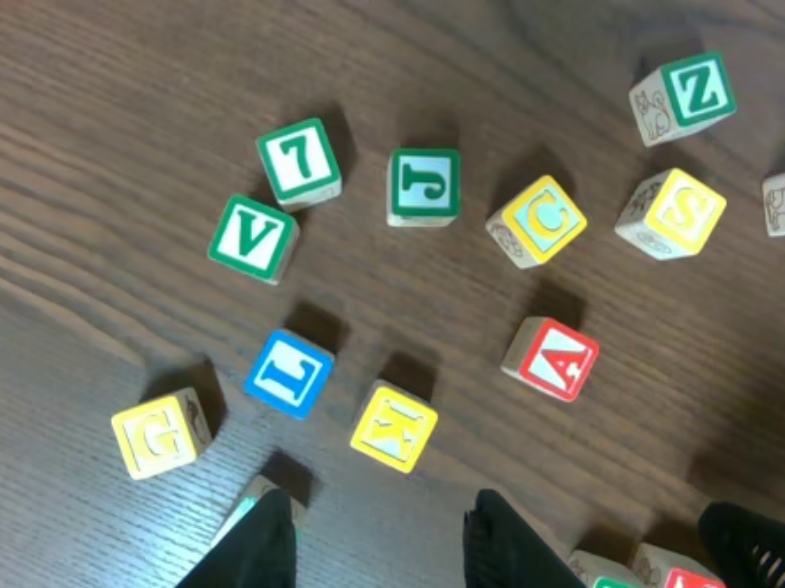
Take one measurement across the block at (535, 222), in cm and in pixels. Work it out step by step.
Actual size ≈ 3.0 cm
Endpoints: (516, 198), (558, 251)
Apparent size = √((558 - 516)² + (251 - 198)²) = 68 px
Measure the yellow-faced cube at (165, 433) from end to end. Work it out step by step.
Actual size ≈ 3.6 cm
Endpoints: (122, 449), (203, 420)
Apparent size = √((203 - 122)² + (449 - 420)²) = 86 px
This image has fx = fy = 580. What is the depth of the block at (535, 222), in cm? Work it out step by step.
Distance = focal length × actual size / apparent size = 580 × 3.0 / 68 = 25.6 cm
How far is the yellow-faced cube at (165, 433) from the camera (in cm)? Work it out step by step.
Distance = focal length × actual size / apparent size = 580 × 3.6 / 86 = 24.3 cm
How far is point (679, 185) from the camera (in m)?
0.259
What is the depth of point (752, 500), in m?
0.293
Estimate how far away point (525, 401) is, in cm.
28.7
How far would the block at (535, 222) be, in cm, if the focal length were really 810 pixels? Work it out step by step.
Distance = focal length × actual size / apparent size = 810 × 3.0 / 68 = 35.7 cm
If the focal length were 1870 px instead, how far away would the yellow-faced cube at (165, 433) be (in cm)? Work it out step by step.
Distance = focal length × actual size / apparent size = 1870 × 3.6 / 86 = 78.3 cm
